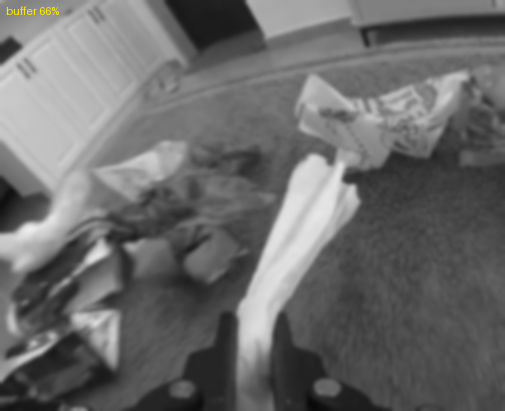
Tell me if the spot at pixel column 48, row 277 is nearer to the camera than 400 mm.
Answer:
Yes
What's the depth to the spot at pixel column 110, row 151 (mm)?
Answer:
The spot at pixel column 110, row 151 is at a depth of 437 mm.
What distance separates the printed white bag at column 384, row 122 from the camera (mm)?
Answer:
From the lens, the printed white bag at column 384, row 122 is about 165 mm away.
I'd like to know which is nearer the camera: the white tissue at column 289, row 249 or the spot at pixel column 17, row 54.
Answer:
Of the two, the white tissue at column 289, row 249 and the spot at pixel column 17, row 54, the one nearest the camera is the white tissue at column 289, row 249.
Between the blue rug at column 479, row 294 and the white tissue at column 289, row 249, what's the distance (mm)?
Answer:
Taking depth into account, the blue rug at column 479, row 294 and the white tissue at column 289, row 249 are 85 mm apart.
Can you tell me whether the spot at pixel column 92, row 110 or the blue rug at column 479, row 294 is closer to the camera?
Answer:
When the spot at pixel column 92, row 110 and the blue rug at column 479, row 294 are compared by distance to the camera, the closer is the blue rug at column 479, row 294.
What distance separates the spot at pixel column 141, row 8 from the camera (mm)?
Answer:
From where the picture was taken, the spot at pixel column 141, row 8 is about 2291 mm away.
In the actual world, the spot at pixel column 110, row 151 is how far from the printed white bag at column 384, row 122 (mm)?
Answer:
The 3D distance between the spot at pixel column 110, row 151 and the printed white bag at column 384, row 122 comes to 380 mm.
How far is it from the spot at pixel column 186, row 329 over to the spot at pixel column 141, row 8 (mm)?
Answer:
Measured in 3D, the distance from the spot at pixel column 186, row 329 to the spot at pixel column 141, row 8 is 2820 mm.
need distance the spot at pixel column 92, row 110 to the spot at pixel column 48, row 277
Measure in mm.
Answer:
A straight line from the spot at pixel column 92, row 110 to the spot at pixel column 48, row 277 would be 2234 mm long.
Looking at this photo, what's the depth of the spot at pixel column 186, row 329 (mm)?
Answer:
The spot at pixel column 186, row 329 is at a depth of 177 mm.
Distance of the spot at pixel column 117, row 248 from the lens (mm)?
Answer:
In camera coordinates, the spot at pixel column 117, row 248 has a depth of 232 mm.
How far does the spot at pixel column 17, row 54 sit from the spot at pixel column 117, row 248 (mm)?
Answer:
The distance from the spot at pixel column 117, row 248 to the spot at pixel column 17, row 54 is 2179 mm.
